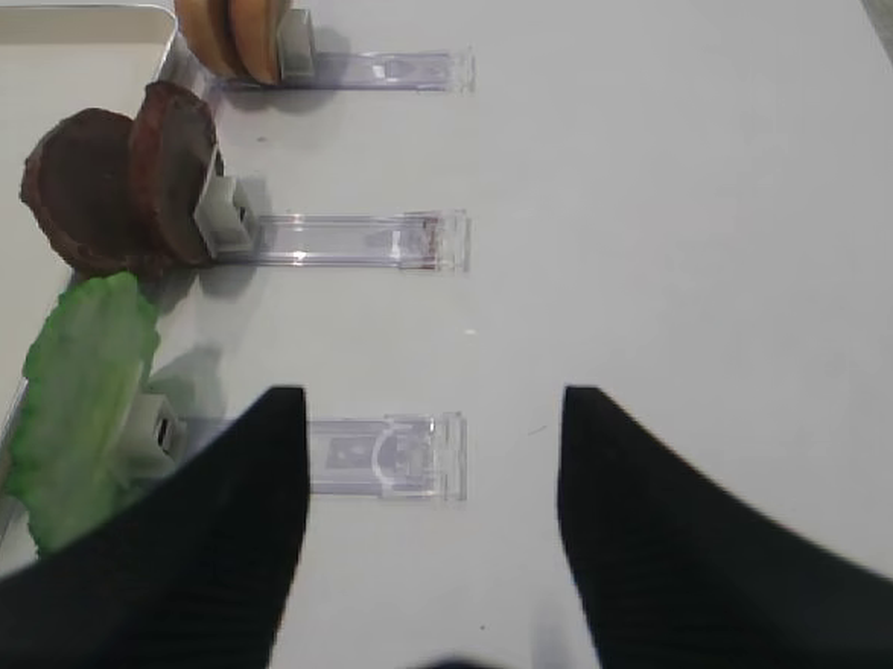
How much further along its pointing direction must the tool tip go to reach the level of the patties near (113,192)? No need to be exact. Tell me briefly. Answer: 26 cm in the pointing direction.
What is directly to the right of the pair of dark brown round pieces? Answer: A small block at the end of a clear plastic strip is directly to their right.
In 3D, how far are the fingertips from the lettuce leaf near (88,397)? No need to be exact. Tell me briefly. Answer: Roughly 20 cm.
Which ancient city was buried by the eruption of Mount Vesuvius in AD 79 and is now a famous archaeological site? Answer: Pompeii (Herculaneum was also buried)
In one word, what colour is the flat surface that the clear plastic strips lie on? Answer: White
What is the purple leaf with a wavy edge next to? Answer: The leaf with a wavy edge is green, not purple, and it is next to a small block.
